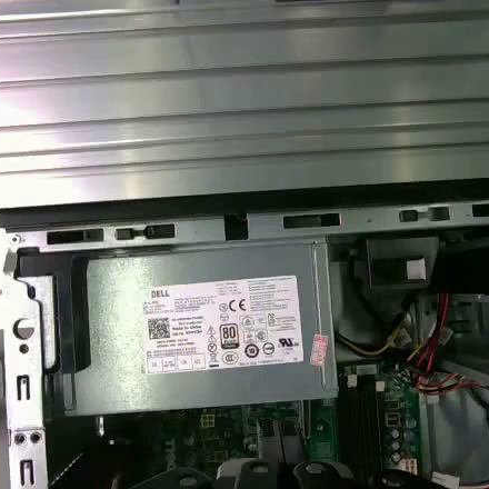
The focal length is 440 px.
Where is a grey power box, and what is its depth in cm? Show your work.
Position in the image: (207, 327)
Opposite edges: (90, 335), (330, 317)
Apparent size = √((330 − 90)² + (335 − 317)²) = 241 px
True size ≈ 11.8 cm
Distance from the camera = focal length × true size / apparent size = 440 × 11.8 / 241 = 21.5 cm
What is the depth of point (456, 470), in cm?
36.5
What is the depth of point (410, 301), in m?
0.32
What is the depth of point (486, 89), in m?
0.39
